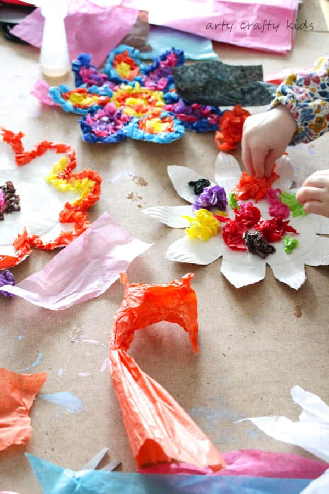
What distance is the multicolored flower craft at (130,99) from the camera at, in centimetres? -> 113
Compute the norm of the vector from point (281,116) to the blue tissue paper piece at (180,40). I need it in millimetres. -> 333
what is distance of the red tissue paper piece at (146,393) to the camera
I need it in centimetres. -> 81
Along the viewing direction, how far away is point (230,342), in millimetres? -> 878
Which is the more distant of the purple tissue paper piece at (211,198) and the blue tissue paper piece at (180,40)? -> blue tissue paper piece
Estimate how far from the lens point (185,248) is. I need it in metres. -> 0.95
